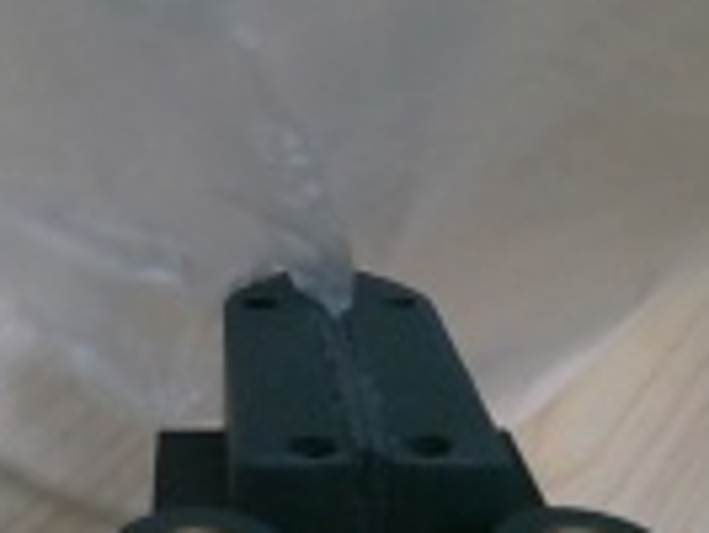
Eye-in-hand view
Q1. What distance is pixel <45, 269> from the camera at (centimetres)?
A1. Around 19.3 centimetres

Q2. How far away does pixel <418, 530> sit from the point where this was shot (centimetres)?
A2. Around 8.3 centimetres

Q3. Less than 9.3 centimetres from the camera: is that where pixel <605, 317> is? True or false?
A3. False

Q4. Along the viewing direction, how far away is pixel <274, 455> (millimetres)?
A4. Around 84 millimetres

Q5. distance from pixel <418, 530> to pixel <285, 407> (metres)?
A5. Around 0.015 metres

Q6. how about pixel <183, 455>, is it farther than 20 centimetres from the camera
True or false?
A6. False

